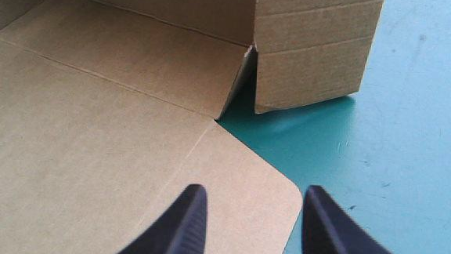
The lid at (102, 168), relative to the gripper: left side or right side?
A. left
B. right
A
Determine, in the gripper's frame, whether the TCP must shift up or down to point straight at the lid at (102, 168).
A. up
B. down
B
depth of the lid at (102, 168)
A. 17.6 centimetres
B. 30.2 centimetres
B
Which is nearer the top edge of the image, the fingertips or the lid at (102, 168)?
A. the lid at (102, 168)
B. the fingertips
A
